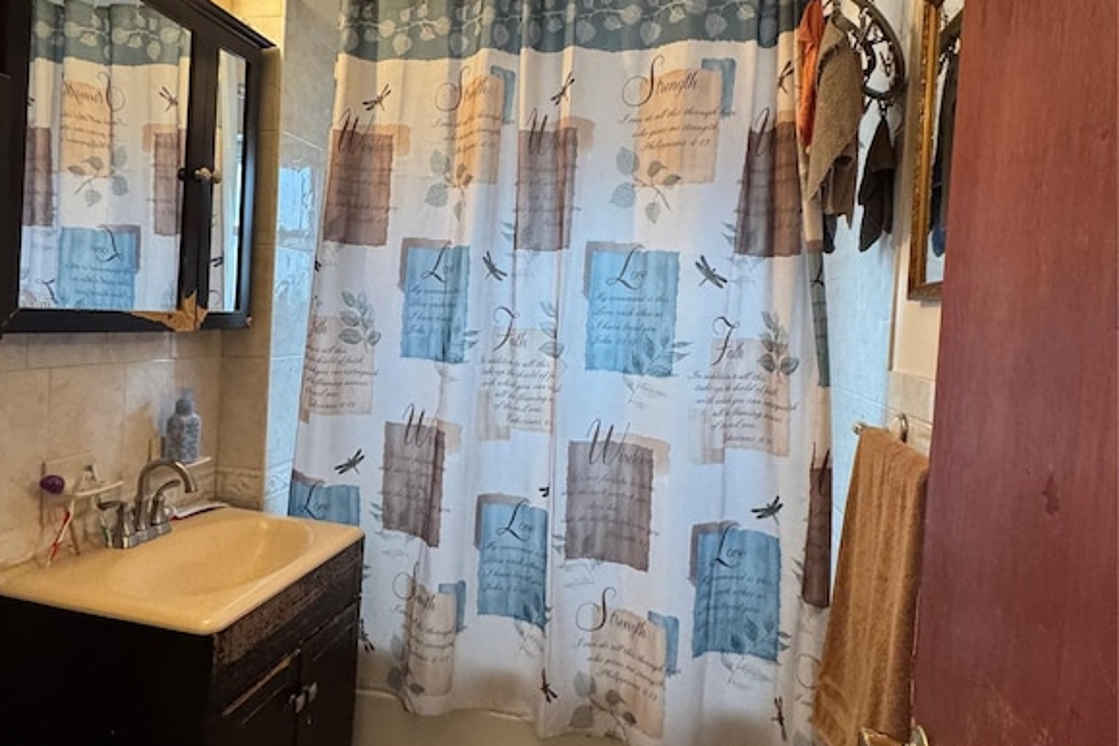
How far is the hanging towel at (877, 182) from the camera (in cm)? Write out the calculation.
Opposite edges: (882, 113), (873, 246)
Actual span ≈ 27.7 cm
Apparent span = sqrt((882 - 873)^2 + (246 - 113)^2) = 133 px
Focal length ≈ 700 px
Distance = focal length * actual span / apparent span = 700 * 27.7 / 133 = 145.8 cm
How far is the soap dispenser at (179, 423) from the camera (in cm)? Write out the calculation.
Opposite edges: (187, 390), (179, 463)
Actual span ≈ 18.5 cm
Apparent span = sqrt((187 - 179)^2 + (463 - 390)^2) = 73 px
Distance = focal length * actual span / apparent span = 700 * 18.5 / 73 = 177.4 cm
